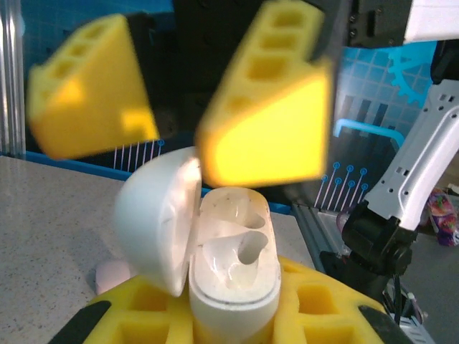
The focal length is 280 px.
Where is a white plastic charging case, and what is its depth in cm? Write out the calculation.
Position in the image: (219, 241)
Endpoints: (130, 177), (278, 298)
Size in the image = sqrt((278 - 130)^2 + (298 - 177)^2) = 191 px
True size ≈ 4.1 cm
Distance from the camera = focal length * true size / size in the image = 280 * 4.1 / 191 = 6.0 cm
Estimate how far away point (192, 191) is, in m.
0.070
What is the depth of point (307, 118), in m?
0.070
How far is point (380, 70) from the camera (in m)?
0.628
